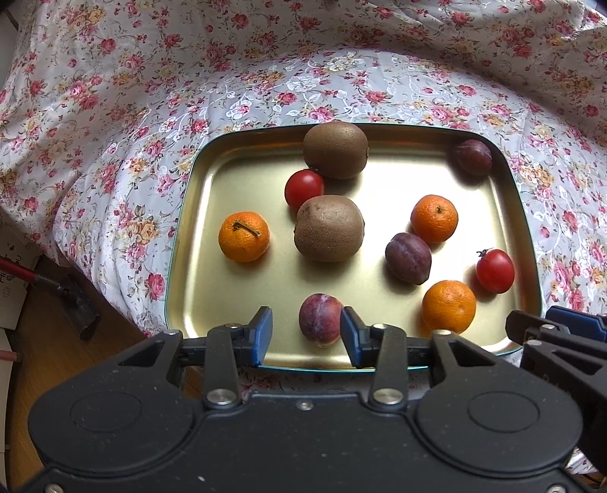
depth of pixel <214, 194> (inches): 10.8
spatial distance pixel <214, 194> to pixel <166, 383> (inches): 9.4
closer to viewer pixel <468, 258> vs pixel <441, 72>: pixel <468, 258>
pixel <376, 14> depth beyond pixel <395, 203> (inches): 1.6
range to pixel <166, 383> (inches): 2.4
pixel <282, 266> camera range (inches): 9.6
